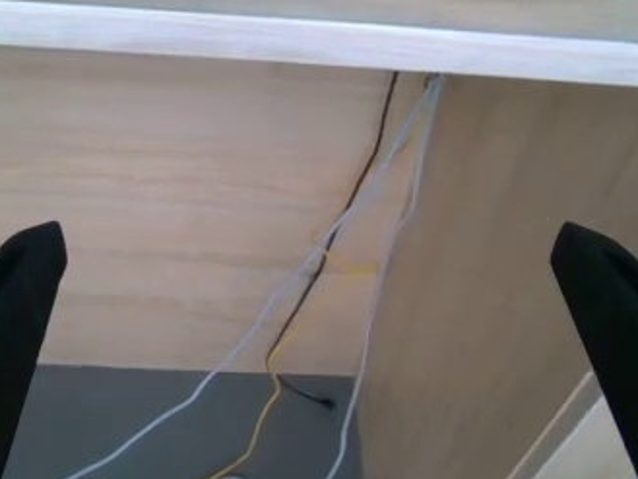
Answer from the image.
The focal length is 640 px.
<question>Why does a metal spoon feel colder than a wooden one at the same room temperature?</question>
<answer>Metal conducts heat away from your hand faster than wood does.</answer>
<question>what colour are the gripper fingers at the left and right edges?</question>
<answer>Black</answer>
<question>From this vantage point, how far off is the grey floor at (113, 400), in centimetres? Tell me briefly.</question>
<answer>117.0cm.</answer>
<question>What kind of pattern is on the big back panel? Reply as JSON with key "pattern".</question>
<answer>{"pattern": "wood grain"}</answer>
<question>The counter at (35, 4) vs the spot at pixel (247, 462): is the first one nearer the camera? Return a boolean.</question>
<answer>true</answer>
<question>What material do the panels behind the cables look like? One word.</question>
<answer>Wood</answer>
